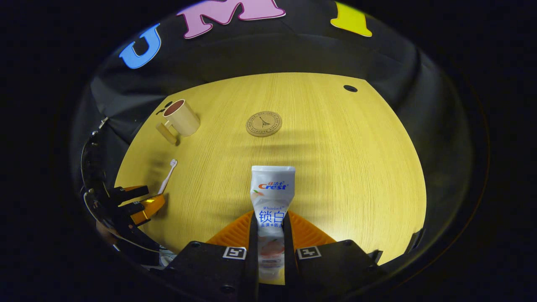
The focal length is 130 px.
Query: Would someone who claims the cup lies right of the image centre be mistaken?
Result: yes
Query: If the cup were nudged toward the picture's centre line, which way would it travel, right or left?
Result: right
